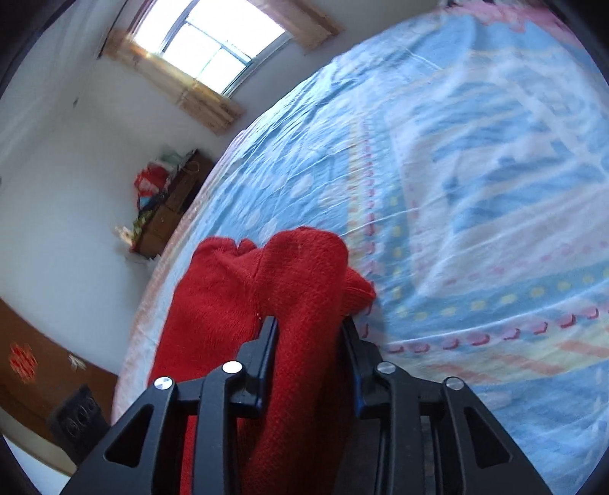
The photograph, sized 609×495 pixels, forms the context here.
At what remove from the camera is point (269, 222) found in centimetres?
23.8

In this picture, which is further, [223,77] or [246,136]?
[223,77]

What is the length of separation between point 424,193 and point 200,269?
190 mm

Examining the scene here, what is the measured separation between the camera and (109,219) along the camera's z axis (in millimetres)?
1723

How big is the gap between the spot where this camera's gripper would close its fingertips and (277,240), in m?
0.052

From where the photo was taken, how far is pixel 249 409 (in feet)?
0.210

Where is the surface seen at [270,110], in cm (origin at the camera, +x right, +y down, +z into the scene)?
(-17.6, -73.4, 95.5)

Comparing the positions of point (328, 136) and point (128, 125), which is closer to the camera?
point (328, 136)

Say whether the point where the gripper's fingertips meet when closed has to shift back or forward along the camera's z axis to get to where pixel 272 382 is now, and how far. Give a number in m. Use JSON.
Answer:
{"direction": "back", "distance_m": 0.048}

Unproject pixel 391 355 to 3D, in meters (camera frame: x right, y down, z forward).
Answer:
(0.038, 0.041, 0.094)

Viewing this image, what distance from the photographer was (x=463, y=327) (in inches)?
3.01

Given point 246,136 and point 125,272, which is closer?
point 246,136

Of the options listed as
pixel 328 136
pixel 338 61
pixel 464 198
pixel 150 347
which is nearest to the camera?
pixel 464 198

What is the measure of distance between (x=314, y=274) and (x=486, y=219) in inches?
3.49

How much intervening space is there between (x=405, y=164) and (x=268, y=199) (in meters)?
0.179

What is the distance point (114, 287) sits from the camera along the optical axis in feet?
5.434

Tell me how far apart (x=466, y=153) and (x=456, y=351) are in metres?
0.115

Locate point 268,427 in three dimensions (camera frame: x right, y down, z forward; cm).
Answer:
(-1.4, 6.2, 7.1)

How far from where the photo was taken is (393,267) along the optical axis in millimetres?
115

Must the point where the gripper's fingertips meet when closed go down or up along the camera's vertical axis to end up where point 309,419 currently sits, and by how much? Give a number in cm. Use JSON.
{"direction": "down", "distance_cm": 2.6}

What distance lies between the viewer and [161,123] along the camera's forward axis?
1.855 metres

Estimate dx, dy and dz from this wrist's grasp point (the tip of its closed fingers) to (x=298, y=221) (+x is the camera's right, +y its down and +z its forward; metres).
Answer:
(-0.008, -0.071, 0.069)

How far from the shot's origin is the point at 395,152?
0.155 m

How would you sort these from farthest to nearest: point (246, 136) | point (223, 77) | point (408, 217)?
1. point (223, 77)
2. point (246, 136)
3. point (408, 217)

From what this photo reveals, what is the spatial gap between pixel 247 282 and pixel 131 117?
9.958ft

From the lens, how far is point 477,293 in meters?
0.078

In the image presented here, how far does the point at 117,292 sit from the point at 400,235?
243.5 centimetres
